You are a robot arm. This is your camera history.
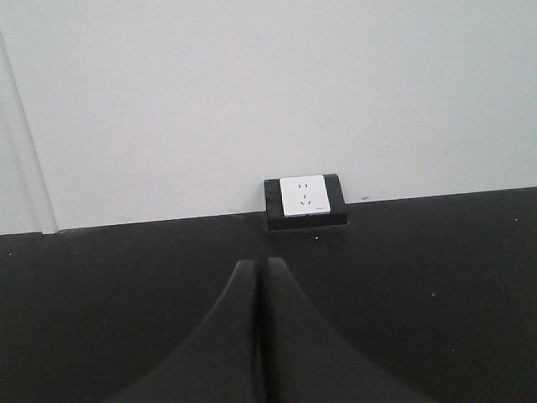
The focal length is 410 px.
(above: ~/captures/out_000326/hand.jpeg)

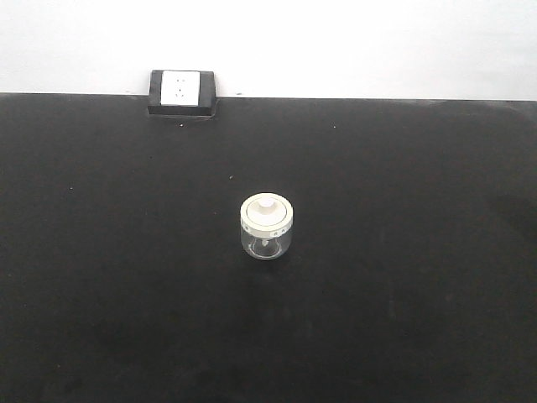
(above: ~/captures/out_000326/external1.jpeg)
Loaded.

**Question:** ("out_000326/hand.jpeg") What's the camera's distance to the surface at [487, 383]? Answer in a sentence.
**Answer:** The camera's distance to the surface at [487, 383] comes out to 41.5 cm.

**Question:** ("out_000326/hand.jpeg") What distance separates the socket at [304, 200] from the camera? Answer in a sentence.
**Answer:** The camera's distance to the socket at [304, 200] comes out to 77.2 cm.

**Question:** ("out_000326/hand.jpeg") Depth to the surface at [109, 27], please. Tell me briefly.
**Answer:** The surface at [109, 27] is at a depth of 69.3 cm.

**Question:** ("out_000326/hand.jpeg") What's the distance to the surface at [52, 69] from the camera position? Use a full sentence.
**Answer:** The distance between the lens and the surface at [52, 69] is 71.1 cm.

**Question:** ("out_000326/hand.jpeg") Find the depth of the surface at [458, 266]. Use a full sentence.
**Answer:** Measured from the camera, the surface at [458, 266] is 60.6 cm away.

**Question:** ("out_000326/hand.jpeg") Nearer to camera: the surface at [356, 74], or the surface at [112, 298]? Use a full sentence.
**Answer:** Of the surface at [356, 74] and the surface at [112, 298], the camera is closer to the surface at [112, 298].

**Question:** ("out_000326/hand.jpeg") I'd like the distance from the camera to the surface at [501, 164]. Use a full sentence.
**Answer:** Along the camera's viewing axis, the surface at [501, 164] is 82.5 cm out.

